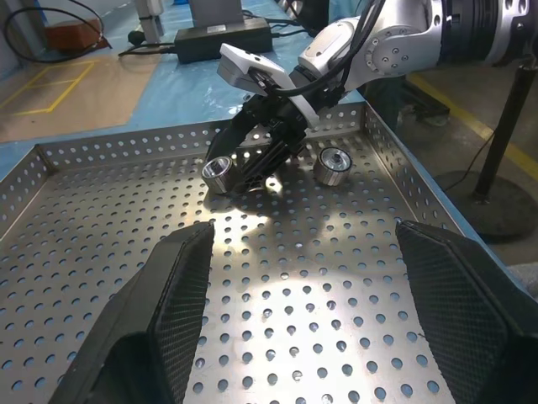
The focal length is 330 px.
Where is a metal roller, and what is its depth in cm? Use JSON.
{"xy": [333, 163], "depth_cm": 32.1}
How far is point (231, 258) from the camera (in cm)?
26.6
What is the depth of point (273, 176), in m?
0.35
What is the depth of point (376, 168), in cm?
33.9
